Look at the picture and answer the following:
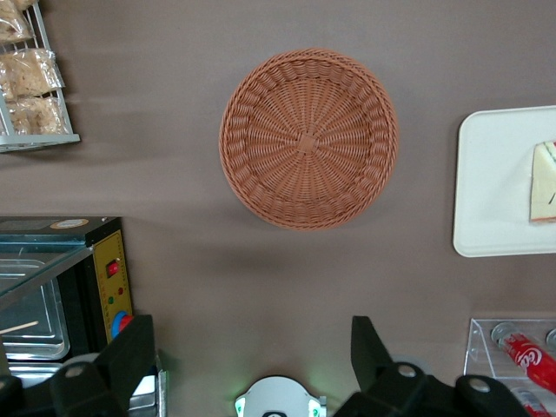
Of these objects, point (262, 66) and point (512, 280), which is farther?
point (512, 280)

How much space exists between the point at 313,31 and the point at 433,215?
1.277 feet

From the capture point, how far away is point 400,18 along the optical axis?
54.8 centimetres

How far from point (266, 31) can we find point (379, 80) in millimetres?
208

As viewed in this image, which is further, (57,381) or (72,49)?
(72,49)

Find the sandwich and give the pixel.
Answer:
(544, 182)

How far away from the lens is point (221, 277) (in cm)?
68.0

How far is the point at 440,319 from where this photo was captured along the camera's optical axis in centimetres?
67.6

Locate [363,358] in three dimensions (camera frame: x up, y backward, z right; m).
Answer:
(-0.054, -0.124, 0.031)

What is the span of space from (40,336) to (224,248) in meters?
0.344

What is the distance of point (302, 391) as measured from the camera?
2.328ft

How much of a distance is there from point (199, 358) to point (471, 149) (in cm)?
68.3

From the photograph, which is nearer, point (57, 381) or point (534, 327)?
point (57, 381)

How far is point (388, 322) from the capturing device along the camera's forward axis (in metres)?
0.684

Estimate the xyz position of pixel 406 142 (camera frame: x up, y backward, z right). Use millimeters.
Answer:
(124, -596, 223)

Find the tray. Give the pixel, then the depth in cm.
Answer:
(491, 188), 60.6 cm

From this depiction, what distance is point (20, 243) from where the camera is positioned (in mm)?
541

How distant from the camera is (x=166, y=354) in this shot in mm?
733

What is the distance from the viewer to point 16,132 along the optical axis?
0.540 meters
